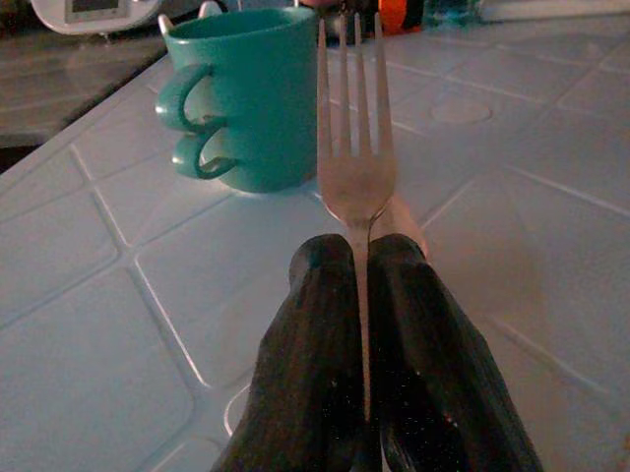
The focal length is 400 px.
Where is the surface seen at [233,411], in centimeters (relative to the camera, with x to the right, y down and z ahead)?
(-2.6, 5.8, 12.7)

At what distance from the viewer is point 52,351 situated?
0.153m

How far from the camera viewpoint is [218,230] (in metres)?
0.204

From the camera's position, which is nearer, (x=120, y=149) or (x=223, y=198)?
(x=223, y=198)

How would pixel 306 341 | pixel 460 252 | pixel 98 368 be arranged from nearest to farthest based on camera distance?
pixel 306 341 → pixel 98 368 → pixel 460 252

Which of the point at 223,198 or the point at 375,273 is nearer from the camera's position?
the point at 375,273

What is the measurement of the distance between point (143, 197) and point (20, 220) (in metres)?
0.072

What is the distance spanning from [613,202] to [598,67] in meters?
0.215

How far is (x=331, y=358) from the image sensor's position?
0.060m

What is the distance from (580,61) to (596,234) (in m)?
0.260

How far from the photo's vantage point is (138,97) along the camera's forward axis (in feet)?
1.331

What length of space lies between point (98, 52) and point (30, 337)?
0.584 metres

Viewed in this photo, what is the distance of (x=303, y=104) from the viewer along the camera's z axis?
0.648ft

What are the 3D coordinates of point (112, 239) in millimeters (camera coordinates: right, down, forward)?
(-105, 5, 207)

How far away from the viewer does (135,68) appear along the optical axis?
507 mm

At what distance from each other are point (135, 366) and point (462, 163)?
0.198m

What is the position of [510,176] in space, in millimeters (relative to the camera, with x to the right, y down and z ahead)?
(108, -30, 219)

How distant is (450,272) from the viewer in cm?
16.5

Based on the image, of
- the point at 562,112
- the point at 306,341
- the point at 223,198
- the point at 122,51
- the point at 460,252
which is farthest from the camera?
the point at 122,51

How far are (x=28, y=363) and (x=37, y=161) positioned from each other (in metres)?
0.208

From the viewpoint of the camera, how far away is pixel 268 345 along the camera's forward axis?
0.066 meters

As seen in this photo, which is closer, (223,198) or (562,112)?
(223,198)

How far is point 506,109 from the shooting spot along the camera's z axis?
28.9 centimetres
